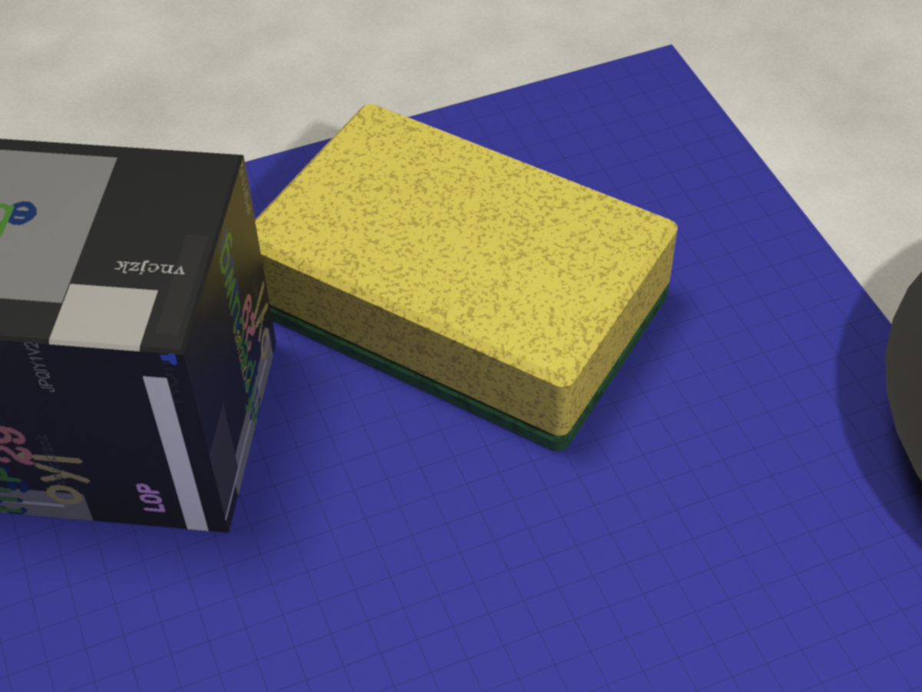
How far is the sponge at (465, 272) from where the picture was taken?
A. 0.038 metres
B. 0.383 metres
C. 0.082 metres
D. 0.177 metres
B.

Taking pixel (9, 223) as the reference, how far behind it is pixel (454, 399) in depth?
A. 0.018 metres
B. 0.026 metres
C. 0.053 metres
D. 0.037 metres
C.

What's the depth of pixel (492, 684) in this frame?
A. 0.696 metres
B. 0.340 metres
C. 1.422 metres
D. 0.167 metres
B.

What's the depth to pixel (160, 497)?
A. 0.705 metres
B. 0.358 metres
B.

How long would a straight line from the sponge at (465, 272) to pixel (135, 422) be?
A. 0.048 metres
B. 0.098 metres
B.

